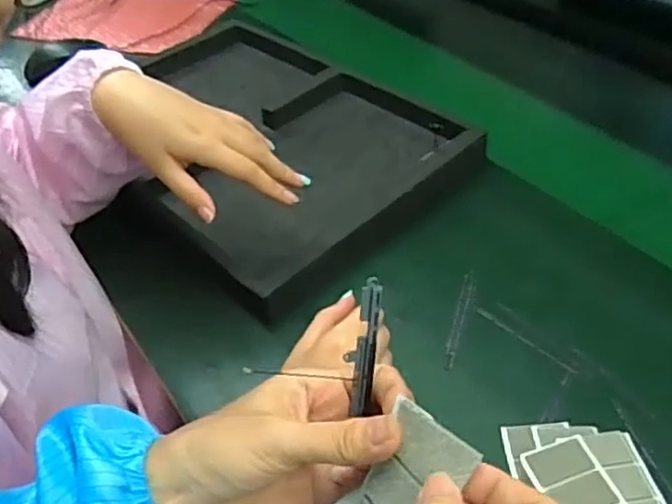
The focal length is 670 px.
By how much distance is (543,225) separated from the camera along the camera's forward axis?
23.97 inches

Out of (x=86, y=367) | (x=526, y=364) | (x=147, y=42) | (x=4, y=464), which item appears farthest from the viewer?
(x=147, y=42)

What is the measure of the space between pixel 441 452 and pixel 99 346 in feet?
1.06

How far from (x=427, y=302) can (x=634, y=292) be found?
0.539 ft

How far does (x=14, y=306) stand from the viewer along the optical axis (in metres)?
0.39

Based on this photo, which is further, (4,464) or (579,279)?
(579,279)

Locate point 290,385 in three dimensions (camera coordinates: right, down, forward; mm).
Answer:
(-21, 62, 310)

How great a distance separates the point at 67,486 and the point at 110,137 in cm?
29.8

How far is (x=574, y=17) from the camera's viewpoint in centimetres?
97.3

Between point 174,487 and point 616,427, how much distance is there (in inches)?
12.66

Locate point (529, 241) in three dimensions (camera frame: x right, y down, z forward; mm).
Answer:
(175, -10, 600)

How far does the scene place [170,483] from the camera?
0.28 meters

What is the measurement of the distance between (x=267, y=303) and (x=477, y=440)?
0.635ft

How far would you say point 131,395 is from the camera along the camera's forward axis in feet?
1.99

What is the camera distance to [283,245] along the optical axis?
1.962ft

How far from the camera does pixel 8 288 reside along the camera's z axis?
1.270ft

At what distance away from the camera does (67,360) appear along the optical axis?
42.1 cm

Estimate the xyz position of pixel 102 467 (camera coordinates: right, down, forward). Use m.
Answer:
(-0.096, 0.089, 0.274)

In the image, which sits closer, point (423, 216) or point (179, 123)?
point (179, 123)

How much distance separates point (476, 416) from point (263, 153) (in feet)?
0.85

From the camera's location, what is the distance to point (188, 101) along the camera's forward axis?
0.51 meters

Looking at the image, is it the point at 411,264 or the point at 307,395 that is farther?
the point at 411,264

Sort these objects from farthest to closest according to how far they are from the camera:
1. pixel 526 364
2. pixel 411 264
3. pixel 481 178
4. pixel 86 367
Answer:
1. pixel 481 178
2. pixel 411 264
3. pixel 526 364
4. pixel 86 367
